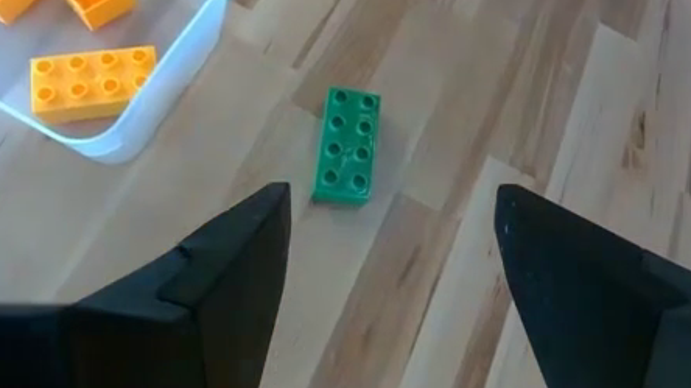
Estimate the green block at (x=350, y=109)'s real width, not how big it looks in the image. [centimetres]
3.1
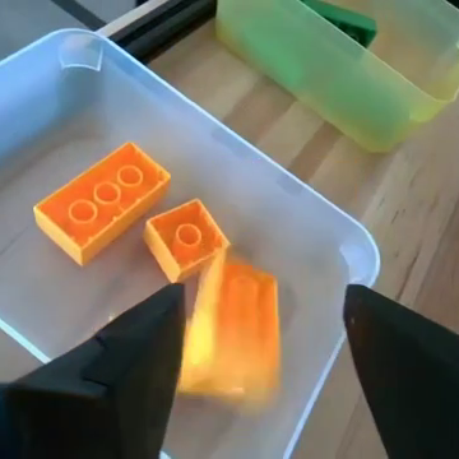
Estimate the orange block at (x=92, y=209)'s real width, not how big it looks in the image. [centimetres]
3.5
